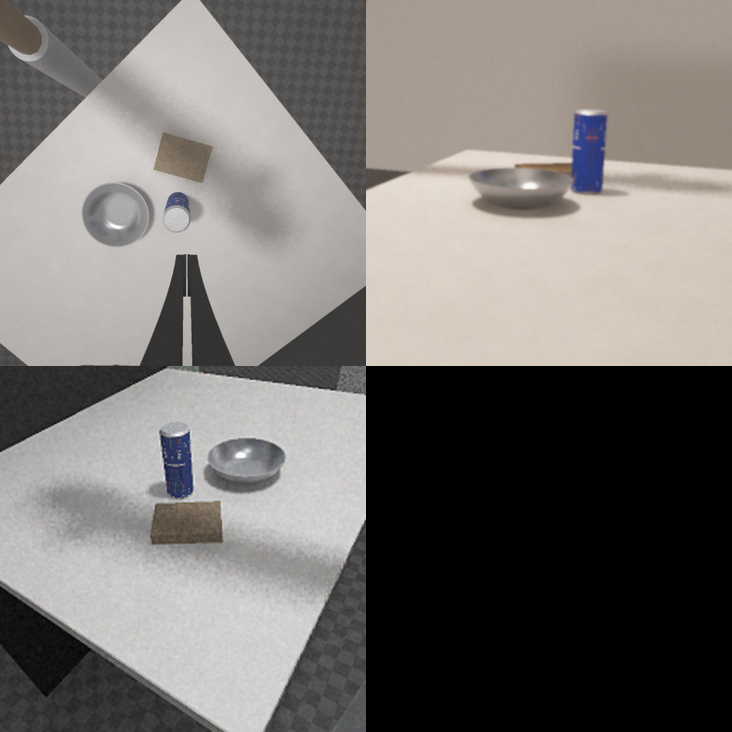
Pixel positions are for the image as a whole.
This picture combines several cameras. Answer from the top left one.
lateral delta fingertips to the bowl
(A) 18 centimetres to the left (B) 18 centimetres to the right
A
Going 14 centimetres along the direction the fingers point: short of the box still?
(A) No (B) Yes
B
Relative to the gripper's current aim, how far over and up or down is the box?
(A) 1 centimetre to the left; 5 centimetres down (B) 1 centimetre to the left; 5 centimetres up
B
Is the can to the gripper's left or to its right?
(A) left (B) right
A
